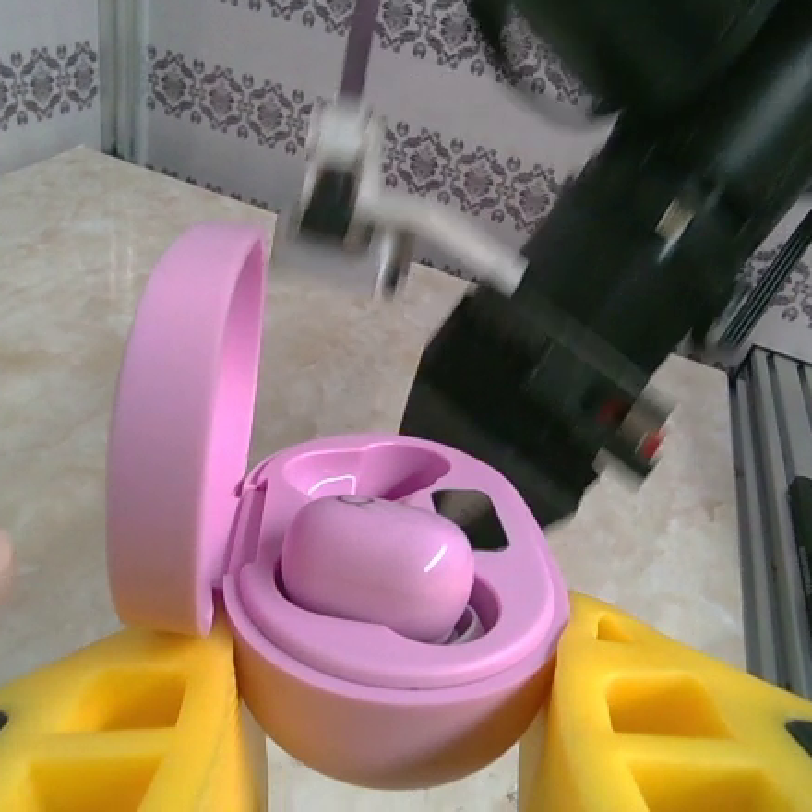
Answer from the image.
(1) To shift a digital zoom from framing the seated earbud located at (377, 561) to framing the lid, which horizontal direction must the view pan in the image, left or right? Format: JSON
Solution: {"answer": "left"}
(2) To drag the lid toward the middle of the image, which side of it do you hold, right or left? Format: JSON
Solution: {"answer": "right"}
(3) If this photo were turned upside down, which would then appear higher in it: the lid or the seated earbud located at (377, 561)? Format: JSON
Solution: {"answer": "the seated earbud"}
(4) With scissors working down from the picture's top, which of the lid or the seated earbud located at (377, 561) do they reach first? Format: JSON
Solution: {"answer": "the lid"}
